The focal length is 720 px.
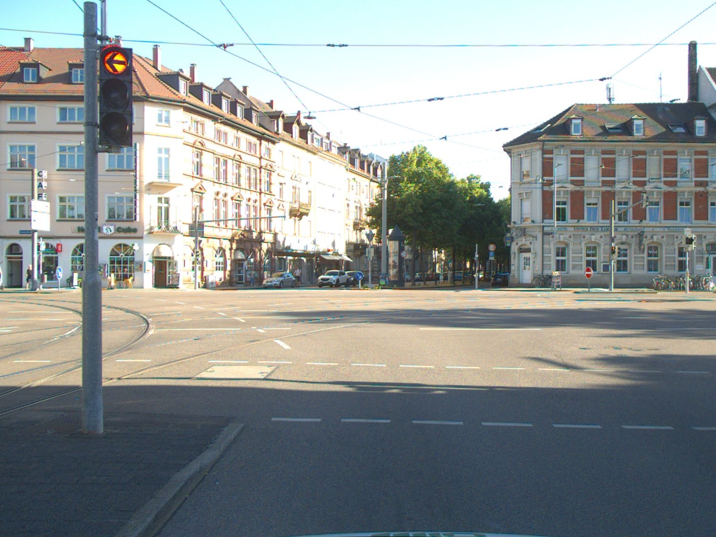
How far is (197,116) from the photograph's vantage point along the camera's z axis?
61851 mm

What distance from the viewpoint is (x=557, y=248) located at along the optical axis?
5787 cm

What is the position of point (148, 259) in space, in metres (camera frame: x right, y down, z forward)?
(-16.54, -0.69, 57.92)

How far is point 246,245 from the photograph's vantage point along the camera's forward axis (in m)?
70.5

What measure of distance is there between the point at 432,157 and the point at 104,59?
64.8 m

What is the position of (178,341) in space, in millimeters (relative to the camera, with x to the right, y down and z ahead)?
(-3384, 1311, 13796)

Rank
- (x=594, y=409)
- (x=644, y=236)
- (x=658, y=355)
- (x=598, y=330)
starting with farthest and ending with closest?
(x=644, y=236)
(x=598, y=330)
(x=658, y=355)
(x=594, y=409)

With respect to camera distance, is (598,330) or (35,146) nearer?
(598,330)

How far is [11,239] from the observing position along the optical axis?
58.3 m

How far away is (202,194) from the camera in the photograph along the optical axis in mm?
62675

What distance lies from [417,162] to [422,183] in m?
2.00

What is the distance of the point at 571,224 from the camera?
5696 cm

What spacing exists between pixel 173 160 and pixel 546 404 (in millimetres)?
54726

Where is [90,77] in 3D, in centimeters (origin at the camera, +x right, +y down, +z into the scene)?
(-225, -153, 619)

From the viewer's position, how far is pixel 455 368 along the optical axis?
1053 cm

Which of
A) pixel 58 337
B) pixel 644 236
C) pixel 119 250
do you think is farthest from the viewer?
pixel 119 250

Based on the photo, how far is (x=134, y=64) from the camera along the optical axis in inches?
243

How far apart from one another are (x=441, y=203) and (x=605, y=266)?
700 inches

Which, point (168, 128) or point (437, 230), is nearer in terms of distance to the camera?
point (168, 128)

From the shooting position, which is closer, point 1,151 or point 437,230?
point 1,151

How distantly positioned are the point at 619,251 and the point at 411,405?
177 feet

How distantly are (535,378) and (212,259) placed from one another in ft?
186

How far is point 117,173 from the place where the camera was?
5801cm
